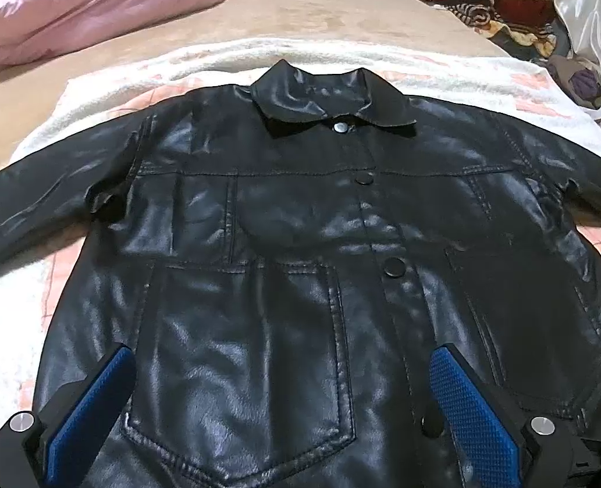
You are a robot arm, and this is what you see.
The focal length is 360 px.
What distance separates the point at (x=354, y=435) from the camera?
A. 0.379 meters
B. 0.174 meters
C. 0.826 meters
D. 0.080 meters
B. 0.174 meters
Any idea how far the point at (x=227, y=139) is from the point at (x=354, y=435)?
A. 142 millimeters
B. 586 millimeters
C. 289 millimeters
C. 289 millimeters
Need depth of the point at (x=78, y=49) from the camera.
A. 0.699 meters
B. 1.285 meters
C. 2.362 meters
A. 0.699 meters
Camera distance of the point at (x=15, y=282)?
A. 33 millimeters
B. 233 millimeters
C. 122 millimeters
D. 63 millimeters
B. 233 millimeters
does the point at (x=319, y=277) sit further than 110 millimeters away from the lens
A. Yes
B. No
A. Yes
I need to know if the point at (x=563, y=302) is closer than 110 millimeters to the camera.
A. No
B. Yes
A. No
